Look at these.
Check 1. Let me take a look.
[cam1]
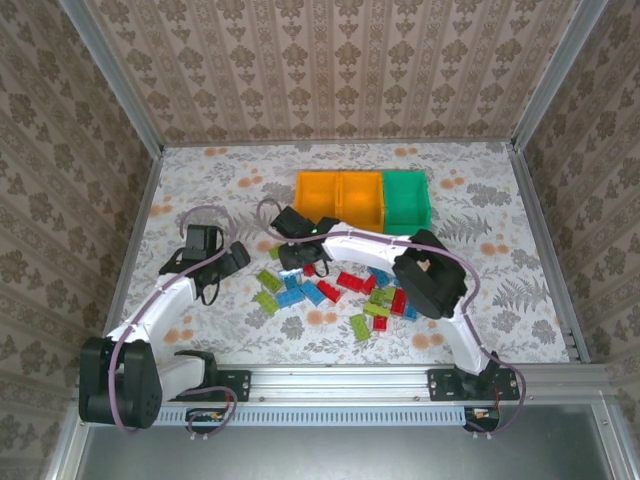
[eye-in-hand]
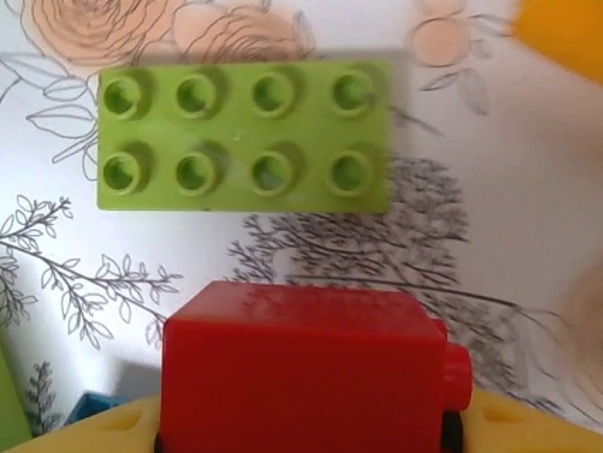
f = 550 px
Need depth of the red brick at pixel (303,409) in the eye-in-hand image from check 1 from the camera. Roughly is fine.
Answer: Its depth is about 8 centimetres.
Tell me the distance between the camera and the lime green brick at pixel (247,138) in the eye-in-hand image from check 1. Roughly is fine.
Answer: 11 centimetres.
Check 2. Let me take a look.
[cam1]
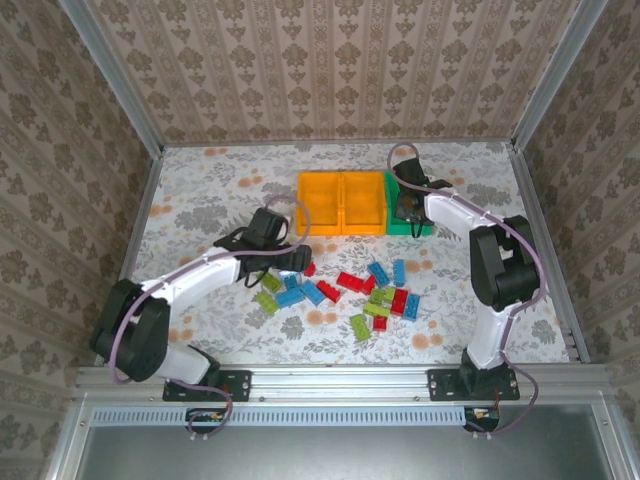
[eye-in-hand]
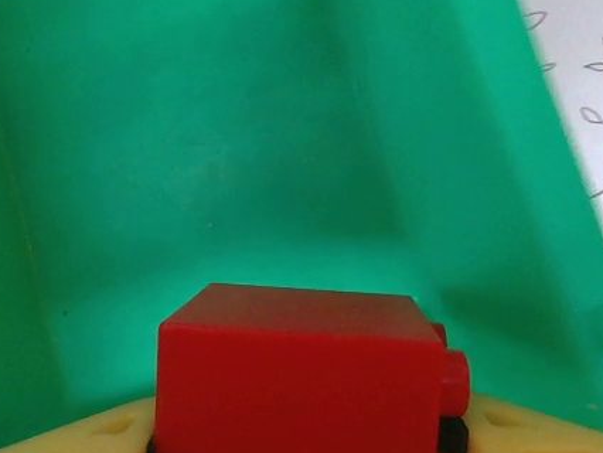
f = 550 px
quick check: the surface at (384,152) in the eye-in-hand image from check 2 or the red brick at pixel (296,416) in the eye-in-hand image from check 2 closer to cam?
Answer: That would be the red brick at pixel (296,416) in the eye-in-hand image from check 2.
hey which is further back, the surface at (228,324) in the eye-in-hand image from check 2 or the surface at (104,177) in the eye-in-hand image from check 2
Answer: I'd go with the surface at (104,177) in the eye-in-hand image from check 2.
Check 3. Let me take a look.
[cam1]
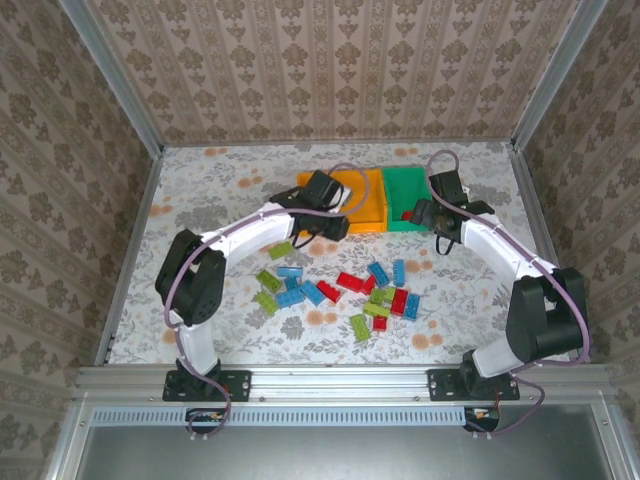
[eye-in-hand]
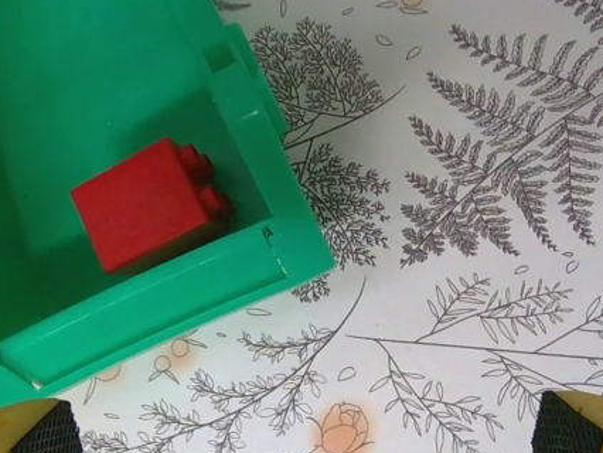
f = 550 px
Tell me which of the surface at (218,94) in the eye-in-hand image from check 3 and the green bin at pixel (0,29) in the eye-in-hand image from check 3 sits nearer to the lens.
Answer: The surface at (218,94) in the eye-in-hand image from check 3 is nearer.
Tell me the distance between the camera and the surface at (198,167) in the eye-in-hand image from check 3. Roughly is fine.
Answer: 19 centimetres, roughly.
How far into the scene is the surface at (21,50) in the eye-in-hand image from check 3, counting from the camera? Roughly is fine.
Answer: Maybe 23 centimetres.
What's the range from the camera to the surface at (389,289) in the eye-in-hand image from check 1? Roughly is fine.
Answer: Maybe 12 centimetres.
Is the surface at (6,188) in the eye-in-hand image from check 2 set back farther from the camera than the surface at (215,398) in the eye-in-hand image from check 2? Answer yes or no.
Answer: Yes.
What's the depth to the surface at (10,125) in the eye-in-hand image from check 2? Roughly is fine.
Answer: It's about 15 centimetres away.
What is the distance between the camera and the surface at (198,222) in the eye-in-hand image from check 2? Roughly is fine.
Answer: Depth: 15 centimetres.
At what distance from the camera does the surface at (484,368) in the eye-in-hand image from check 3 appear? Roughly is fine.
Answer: 19 centimetres, roughly.
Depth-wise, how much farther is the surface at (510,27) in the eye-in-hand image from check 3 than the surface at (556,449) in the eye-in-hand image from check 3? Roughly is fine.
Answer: Close to 11 centimetres.
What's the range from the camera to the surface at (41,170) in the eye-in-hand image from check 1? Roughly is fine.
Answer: About 13 centimetres from the camera.
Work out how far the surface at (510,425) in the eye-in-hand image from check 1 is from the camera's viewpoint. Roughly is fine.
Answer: Around 8 centimetres.
